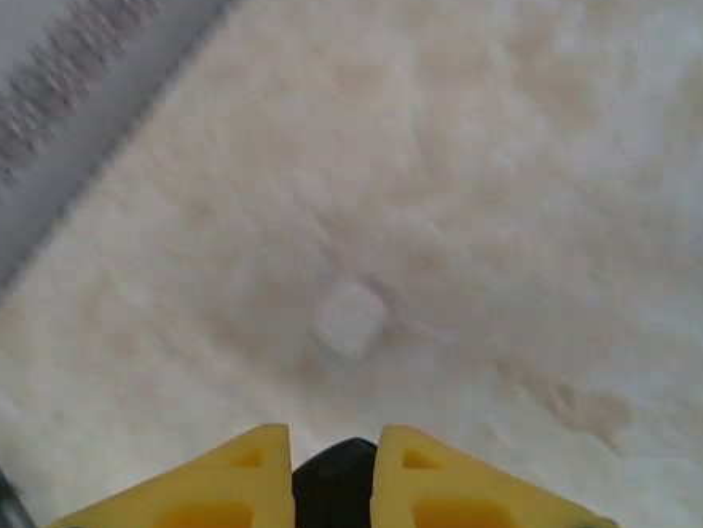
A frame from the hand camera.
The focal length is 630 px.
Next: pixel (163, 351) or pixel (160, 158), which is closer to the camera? pixel (163, 351)
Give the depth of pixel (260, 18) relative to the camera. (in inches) 25.1
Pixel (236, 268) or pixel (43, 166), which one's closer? pixel (236, 268)
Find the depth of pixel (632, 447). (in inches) 12.8
